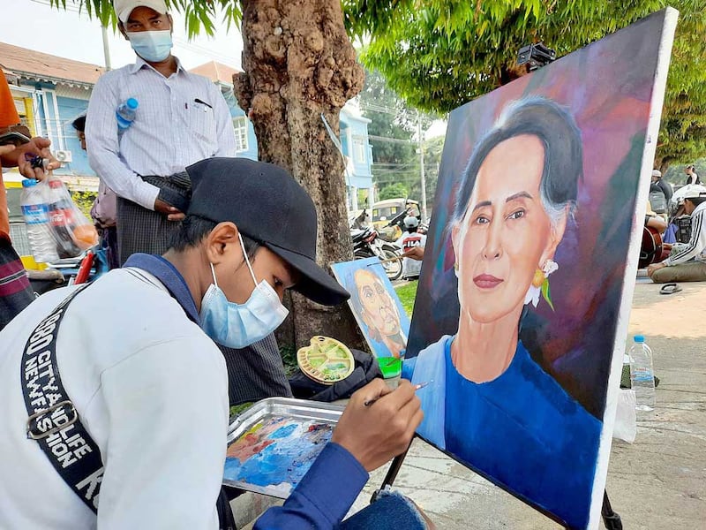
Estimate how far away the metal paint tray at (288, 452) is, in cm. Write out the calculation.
Edges: (227, 436), (331, 436)
Actual size: about 29.8 cm
Apparent size = 331 - 227 = 104 px
Focal length: about 490 px
Distance = focal length * actual size / apparent size = 490 * 29.8 / 104 = 140.4 cm
